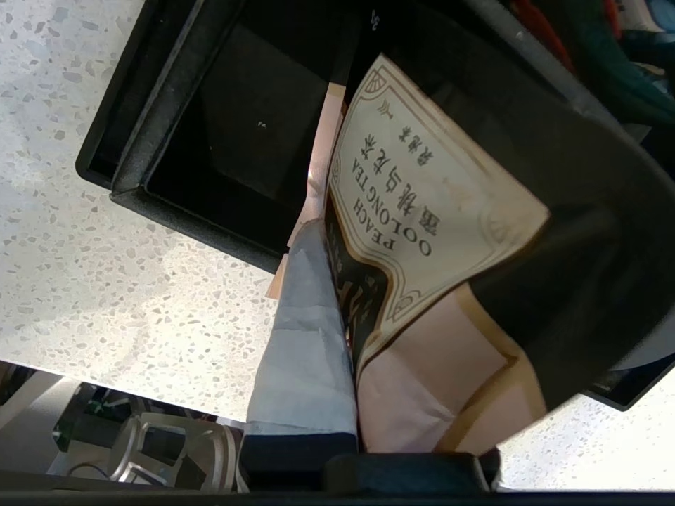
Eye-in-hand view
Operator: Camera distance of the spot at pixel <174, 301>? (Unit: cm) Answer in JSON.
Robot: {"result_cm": 20.4}
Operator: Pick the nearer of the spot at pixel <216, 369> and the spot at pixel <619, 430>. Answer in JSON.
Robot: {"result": "spot at pixel <216, 369>"}
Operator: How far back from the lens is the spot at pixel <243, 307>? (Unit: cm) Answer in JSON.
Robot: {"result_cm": 21.6}
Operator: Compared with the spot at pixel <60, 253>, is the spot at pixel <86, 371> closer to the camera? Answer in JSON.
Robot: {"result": false}
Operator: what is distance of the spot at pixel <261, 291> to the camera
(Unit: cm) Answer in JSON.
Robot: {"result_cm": 21.5}
